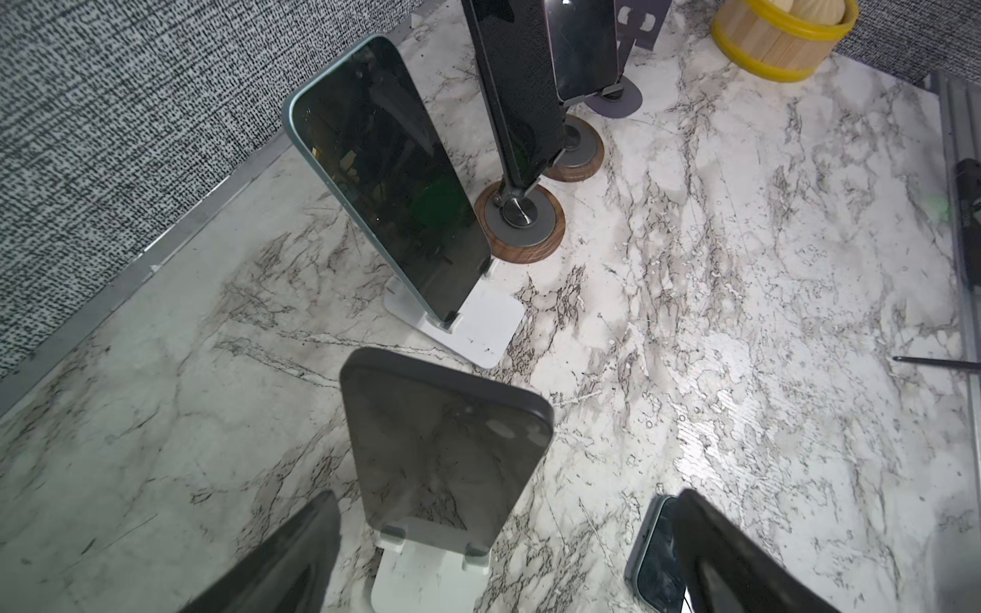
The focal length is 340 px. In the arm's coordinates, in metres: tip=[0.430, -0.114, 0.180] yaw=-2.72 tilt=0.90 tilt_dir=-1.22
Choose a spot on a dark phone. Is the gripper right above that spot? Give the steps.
Dark phone: at (446, 451)
Spot straight below the gripper: (490, 503)
Gap right in the picture ≈ -0.017 m
Gap up in the picture ≈ 0.018 m
Picture right, in the arm's axes = (cos(yaw), sin(yaw)) = (cos(-2.72), sin(-2.72)) = (-0.912, -0.409)
Picture up, in the arm's axes = (-sin(yaw), cos(yaw)) = (0.409, -0.912)
Move = gap right × picture right + gap up × picture up = -0.017 × (-0.912, -0.409) + 0.018 × (0.409, -0.912) = (0.023, -0.009) m
Target = tip + move = (0.430, -0.114) + (0.023, -0.009) = (0.453, -0.123) m
Length of the move = √(0.023² + (-0.009)²) = 0.025 m
Lined up (within 0.02 m)? 0.025 ≥ 0.02, so no
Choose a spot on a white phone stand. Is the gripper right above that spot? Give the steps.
White phone stand: at (424, 576)
Spot straight below the gripper: (490, 503)
Gap right in the picture ≈ -0.036 m
Gap up in the picture ≈ -0.044 m
Picture right, in the arm's axes = (cos(yaw), sin(yaw)) = (cos(-2.72), sin(-2.72)) = (-0.912, -0.409)
Picture up, in the arm's axes = (-sin(yaw), cos(yaw)) = (0.409, -0.912)
Move = gap right × picture right + gap up × picture up = -0.036 × (-0.912, -0.409) + (-0.044) × (0.409, -0.912) = (0.015, 0.055) m
Target = tip + move = (0.430, -0.114) + (0.015, 0.055) = (0.445, -0.059) m
Length of the move = √(0.015² + 0.055²) = 0.057 m
Lined up (within 0.02 m)? 0.057 ≥ 0.02, so no
